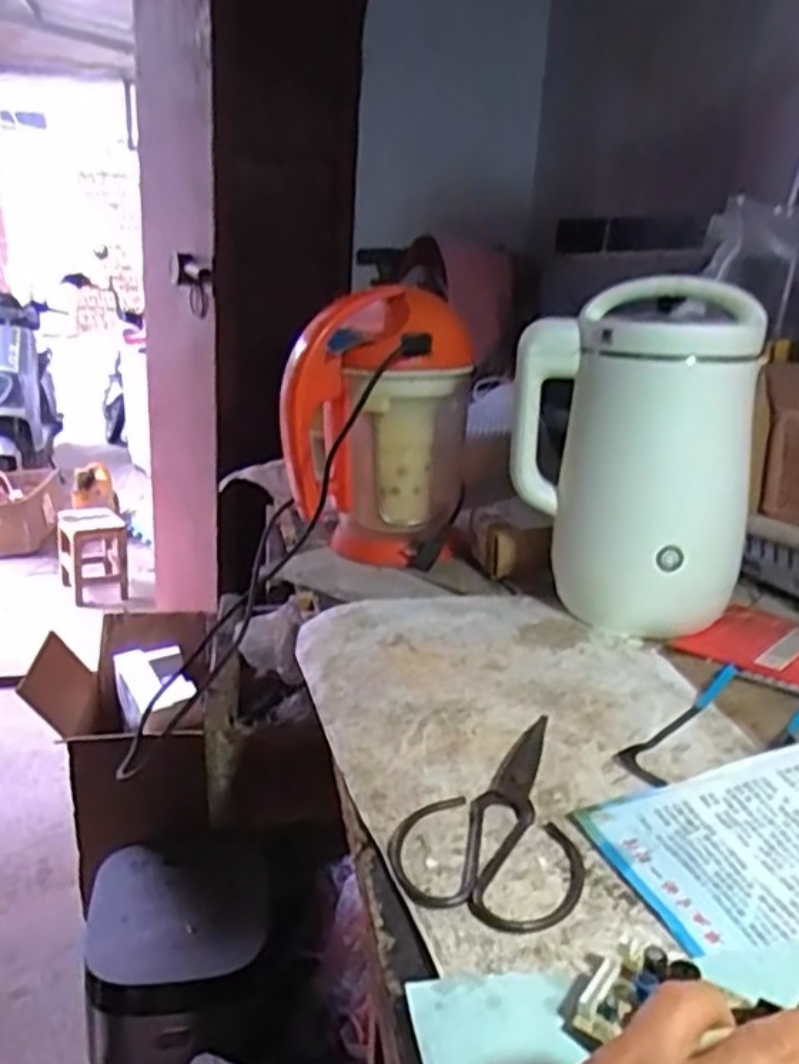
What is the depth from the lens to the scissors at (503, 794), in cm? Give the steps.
Edge pixels: (388, 842), (548, 721)
True span across the view ≈ 12.1 cm
Span in pixels = √((548 − 388)² + (842 − 721)²) = 201 px
Focal length ≈ 820 px
Distance from the camera = focal length × true span / span in pixels = 820 × 12.1 / 201 = 49.4 cm
